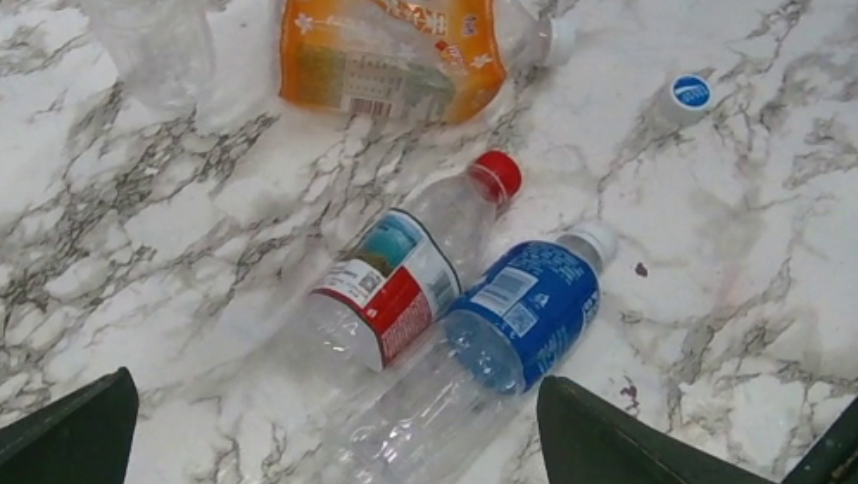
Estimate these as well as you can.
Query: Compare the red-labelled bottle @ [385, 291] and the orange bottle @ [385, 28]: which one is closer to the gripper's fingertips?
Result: red-labelled bottle
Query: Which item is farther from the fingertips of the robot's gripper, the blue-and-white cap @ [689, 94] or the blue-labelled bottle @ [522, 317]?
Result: blue-and-white cap
